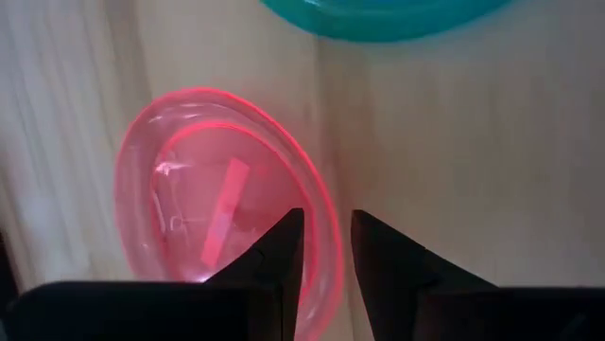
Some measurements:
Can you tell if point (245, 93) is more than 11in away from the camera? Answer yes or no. no
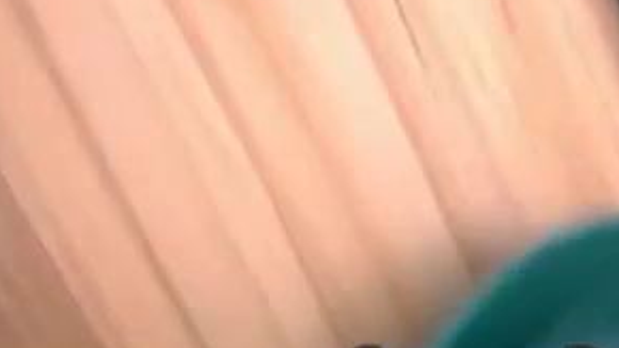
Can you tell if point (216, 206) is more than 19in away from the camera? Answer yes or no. no
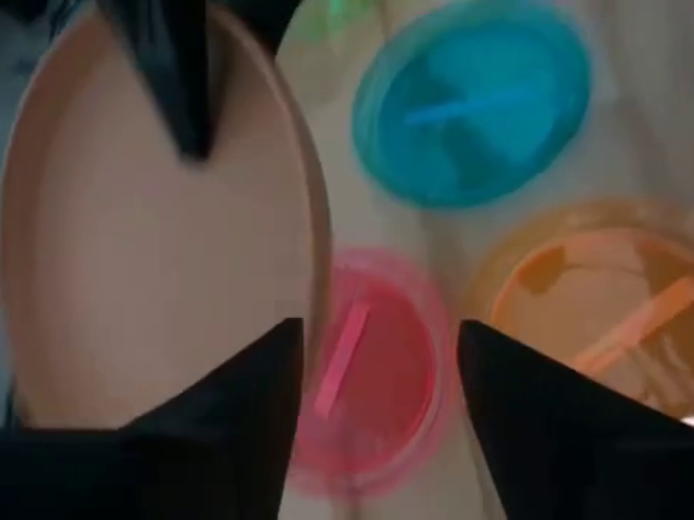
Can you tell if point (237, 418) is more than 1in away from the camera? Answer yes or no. yes
